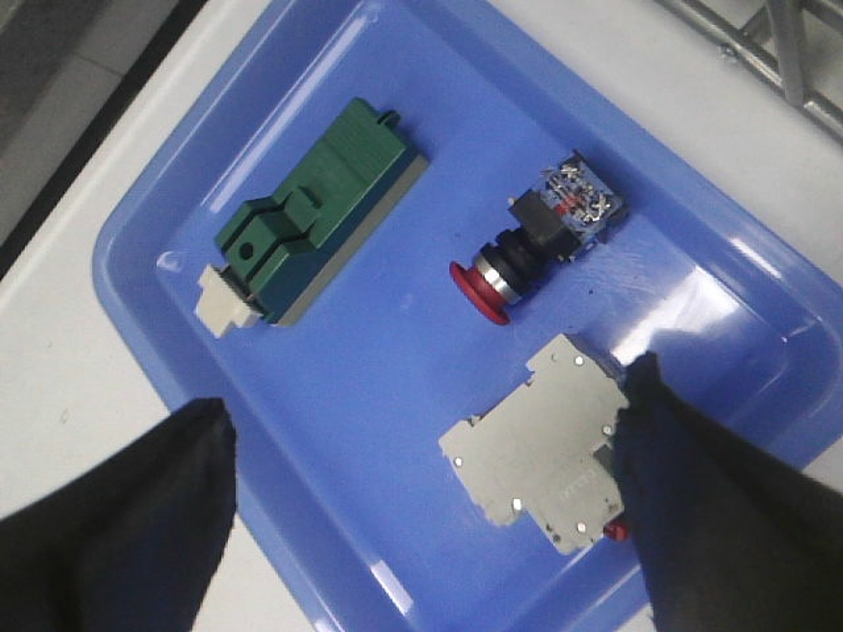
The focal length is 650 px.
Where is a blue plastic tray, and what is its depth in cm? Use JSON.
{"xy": [344, 398], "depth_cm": 33.1}
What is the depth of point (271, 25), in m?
0.33
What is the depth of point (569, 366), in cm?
25.6
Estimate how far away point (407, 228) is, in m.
0.33
